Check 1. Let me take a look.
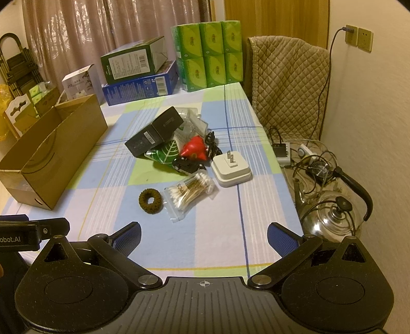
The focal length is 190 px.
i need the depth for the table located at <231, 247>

26.4 cm

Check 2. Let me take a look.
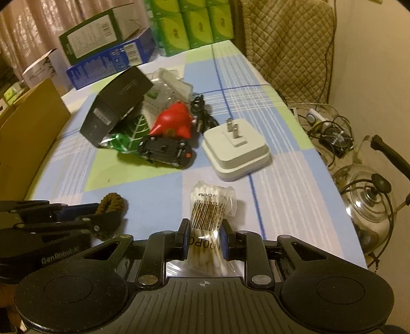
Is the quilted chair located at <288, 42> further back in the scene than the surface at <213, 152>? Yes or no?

yes

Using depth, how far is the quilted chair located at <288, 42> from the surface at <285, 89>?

21.1 cm

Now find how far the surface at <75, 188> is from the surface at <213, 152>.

21.2 cm

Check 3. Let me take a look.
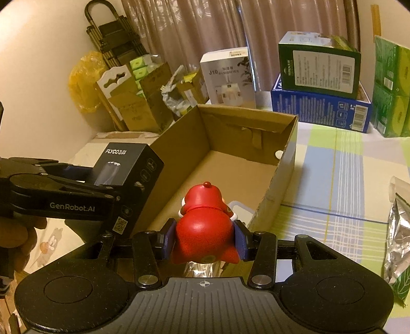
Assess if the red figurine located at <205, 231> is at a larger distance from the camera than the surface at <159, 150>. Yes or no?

no

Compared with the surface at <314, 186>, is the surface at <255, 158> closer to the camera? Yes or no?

no

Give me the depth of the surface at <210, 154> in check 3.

46.4 cm

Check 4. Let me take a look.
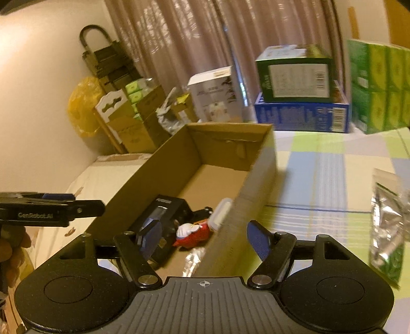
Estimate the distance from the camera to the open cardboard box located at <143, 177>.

36.9 cm

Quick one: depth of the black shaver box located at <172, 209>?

34.6 cm

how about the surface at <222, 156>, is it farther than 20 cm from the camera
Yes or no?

yes

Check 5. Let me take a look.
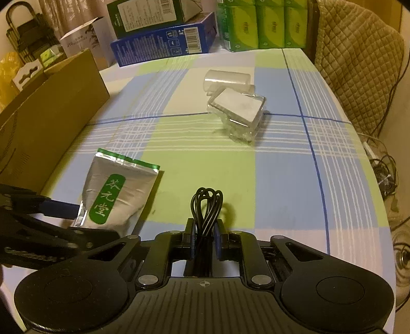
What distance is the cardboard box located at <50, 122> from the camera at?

24.3 cm

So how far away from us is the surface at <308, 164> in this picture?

20.6 cm

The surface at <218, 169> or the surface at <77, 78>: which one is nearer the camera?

the surface at <218, 169>

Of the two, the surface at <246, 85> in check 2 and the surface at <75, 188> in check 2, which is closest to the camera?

the surface at <75, 188> in check 2

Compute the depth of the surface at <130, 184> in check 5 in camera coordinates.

18.9 cm

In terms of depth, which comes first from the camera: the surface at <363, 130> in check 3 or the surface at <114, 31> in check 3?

the surface at <363, 130> in check 3

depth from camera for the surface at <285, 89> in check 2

72.8 cm

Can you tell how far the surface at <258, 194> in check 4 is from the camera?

30.6 cm

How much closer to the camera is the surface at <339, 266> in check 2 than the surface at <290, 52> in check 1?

62.6 cm

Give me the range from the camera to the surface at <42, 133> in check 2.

31.0 cm

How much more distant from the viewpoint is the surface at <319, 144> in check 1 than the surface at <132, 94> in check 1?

21.7 cm

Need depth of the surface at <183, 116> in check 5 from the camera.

29.1 cm

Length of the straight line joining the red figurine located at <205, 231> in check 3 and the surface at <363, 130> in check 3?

51.6 cm

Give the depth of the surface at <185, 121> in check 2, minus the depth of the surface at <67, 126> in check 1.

-15.3 cm

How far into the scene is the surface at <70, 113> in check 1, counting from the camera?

53.3 cm

